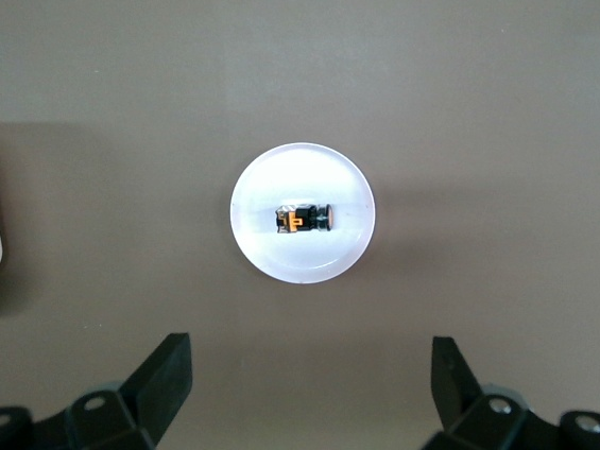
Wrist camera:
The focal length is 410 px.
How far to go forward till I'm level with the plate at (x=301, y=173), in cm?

37.6

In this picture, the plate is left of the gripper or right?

left

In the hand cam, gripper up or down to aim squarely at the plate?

up

